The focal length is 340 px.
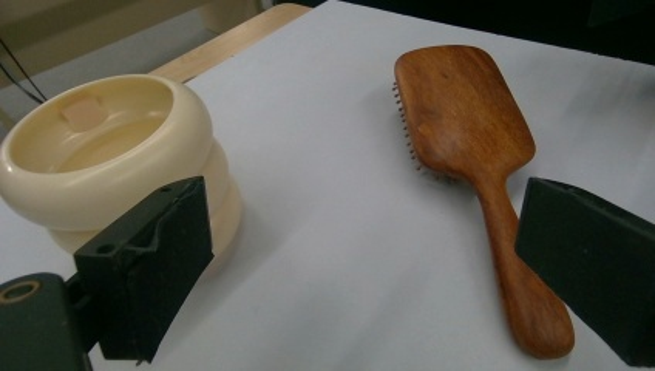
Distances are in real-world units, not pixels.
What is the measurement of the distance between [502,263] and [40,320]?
0.658 ft

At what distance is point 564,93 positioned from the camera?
312mm

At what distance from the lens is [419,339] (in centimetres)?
18.4

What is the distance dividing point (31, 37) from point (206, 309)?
137.3 centimetres

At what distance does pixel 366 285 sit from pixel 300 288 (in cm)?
4.1

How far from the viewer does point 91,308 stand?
6.1cm

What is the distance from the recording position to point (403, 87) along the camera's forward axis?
0.27 meters

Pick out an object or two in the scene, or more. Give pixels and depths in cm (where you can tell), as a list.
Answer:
- pot (108,155)
- hairbrush (471,163): 22.0 cm

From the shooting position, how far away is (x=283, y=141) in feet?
0.98

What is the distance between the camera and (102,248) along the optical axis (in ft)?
0.20

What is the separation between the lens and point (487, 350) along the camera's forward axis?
7.01 inches

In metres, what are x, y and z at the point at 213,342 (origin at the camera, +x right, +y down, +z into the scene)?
(-0.065, 0.090, 0.191)

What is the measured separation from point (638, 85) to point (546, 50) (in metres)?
0.09

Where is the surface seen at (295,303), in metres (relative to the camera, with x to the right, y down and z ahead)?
(-0.019, 0.071, 0.202)

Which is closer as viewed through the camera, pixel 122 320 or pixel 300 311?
pixel 122 320

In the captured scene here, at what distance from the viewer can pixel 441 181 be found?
0.25 metres

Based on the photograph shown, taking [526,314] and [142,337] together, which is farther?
[526,314]

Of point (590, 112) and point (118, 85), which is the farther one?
point (590, 112)
